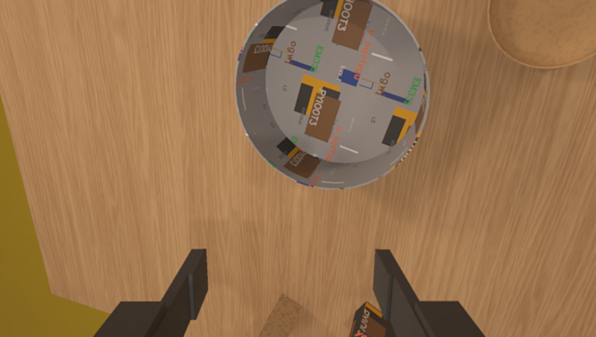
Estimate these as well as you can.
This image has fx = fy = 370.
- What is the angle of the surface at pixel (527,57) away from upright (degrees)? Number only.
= 41
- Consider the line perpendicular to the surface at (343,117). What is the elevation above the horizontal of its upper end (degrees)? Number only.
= 90
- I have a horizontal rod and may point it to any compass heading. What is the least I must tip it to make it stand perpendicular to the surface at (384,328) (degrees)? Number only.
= 0
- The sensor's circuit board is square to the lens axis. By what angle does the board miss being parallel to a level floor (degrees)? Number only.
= 28
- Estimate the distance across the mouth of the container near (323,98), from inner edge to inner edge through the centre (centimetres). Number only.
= 12.3
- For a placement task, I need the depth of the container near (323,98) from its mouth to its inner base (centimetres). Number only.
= 4.5
